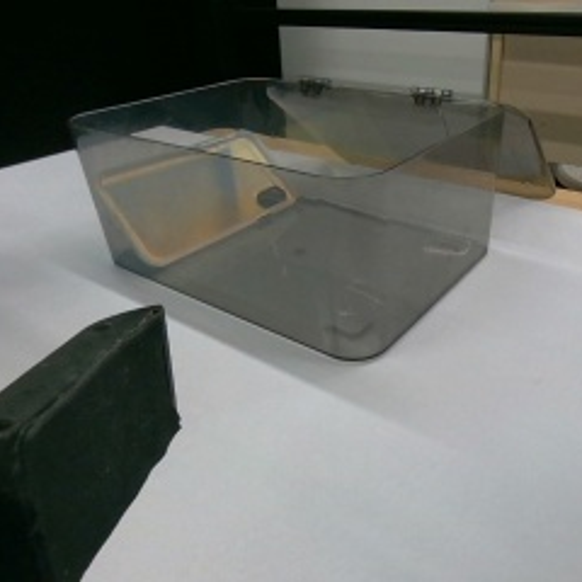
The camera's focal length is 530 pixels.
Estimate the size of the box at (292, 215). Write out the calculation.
Real span ≈ 25.1 cm
Edges: (93, 199), (487, 232)
Span in pixels = √((487 − 93)² + (232 − 199)²) = 395 px
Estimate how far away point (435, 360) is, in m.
0.27
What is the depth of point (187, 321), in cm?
30.5
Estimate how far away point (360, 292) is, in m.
0.25
